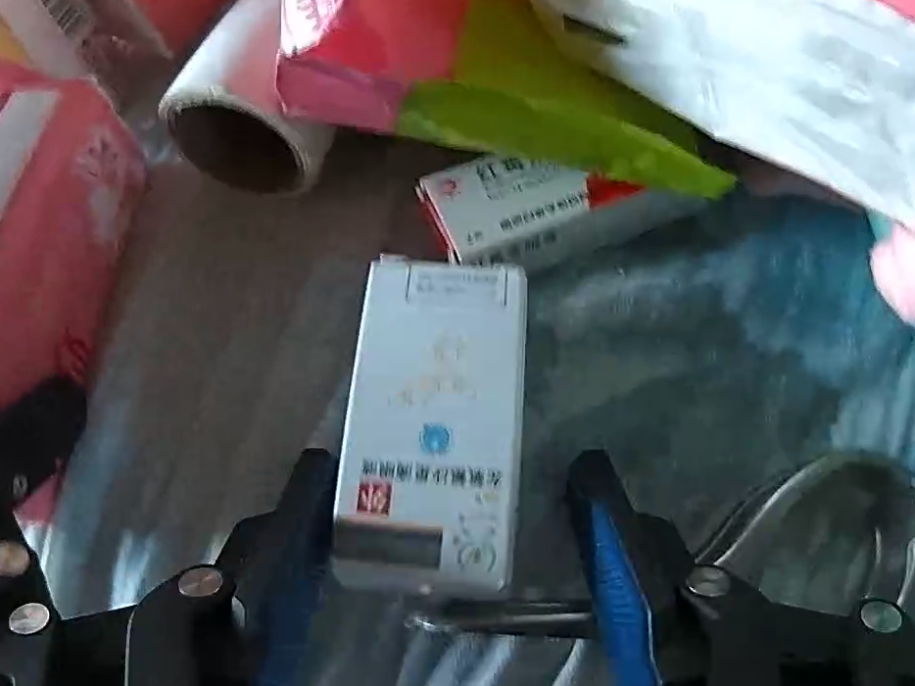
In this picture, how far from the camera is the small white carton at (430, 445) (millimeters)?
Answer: 99 mm
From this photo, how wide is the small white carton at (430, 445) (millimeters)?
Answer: 30 mm
